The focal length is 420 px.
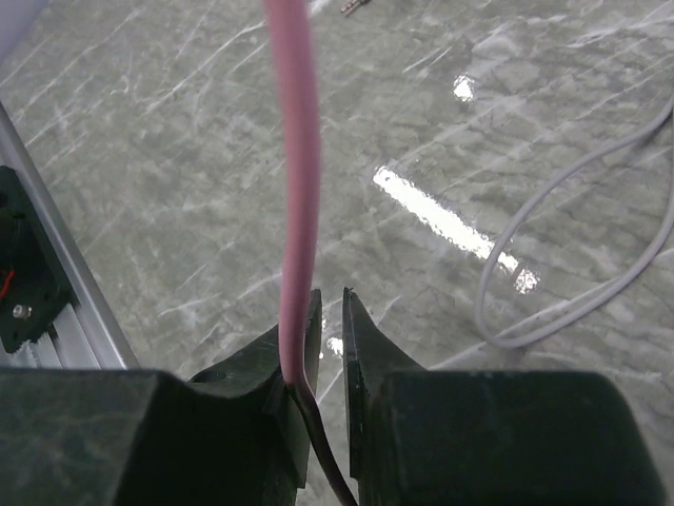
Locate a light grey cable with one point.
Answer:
(601,299)

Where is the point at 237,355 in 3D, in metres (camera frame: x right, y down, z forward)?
(-0.023, 0.023, 0.090)

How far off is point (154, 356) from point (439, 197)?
0.670 ft

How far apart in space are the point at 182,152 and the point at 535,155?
0.802ft

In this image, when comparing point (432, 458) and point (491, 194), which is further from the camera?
point (491, 194)

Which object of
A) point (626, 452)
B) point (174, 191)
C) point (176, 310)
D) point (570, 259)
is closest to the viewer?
point (626, 452)

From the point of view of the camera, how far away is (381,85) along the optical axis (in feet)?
0.822

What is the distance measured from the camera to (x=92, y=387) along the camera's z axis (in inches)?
1.32

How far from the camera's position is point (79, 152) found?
374 millimetres

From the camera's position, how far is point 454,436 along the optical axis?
0.031 m

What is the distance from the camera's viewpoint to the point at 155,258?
0.292m

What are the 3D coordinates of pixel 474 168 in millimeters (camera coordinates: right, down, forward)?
(66, -42, 211)

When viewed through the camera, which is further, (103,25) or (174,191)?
(103,25)

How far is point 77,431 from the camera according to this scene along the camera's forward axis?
0.102 feet

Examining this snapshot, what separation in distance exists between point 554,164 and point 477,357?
3.83 inches

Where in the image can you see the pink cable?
(298, 190)

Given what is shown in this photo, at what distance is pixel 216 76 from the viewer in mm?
321

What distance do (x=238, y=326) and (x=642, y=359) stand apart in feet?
0.652

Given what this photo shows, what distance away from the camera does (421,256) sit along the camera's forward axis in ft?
0.687
